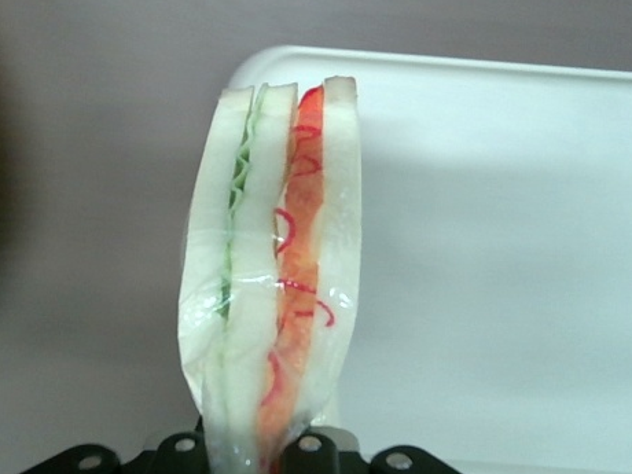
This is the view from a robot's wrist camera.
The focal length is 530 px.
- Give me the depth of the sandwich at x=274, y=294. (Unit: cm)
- 12.7 cm
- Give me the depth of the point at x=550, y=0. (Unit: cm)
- 26.9 cm
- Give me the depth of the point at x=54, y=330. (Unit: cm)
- 32.4 cm
